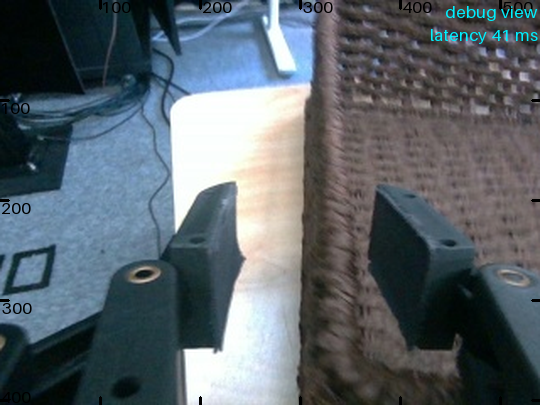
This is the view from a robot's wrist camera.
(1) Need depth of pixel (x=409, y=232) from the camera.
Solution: Its depth is about 3.2 inches.
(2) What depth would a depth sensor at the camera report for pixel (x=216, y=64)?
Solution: Estimated at 60.6 inches.
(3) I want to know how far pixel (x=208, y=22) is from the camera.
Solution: Its depth is about 69.4 inches.
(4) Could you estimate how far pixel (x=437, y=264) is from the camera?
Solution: Looks like 2.9 inches.
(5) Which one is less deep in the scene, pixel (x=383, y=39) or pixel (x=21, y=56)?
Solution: Pretty sure it's pixel (x=383, y=39).
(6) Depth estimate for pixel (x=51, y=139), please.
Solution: It's 47.2 inches away.
